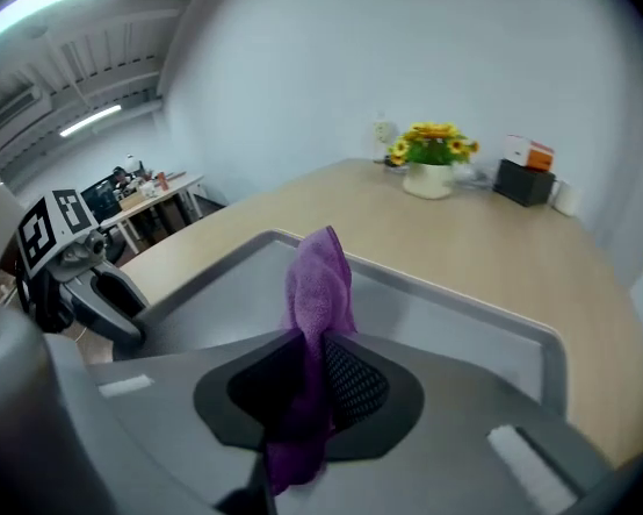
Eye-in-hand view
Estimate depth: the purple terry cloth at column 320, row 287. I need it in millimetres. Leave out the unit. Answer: 112
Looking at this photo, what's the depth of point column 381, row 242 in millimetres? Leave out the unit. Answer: 256
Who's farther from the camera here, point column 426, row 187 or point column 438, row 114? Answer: point column 438, row 114
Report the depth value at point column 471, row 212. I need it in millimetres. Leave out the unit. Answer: 297
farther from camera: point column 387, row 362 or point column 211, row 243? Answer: point column 211, row 243
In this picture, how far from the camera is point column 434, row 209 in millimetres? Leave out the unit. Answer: 318
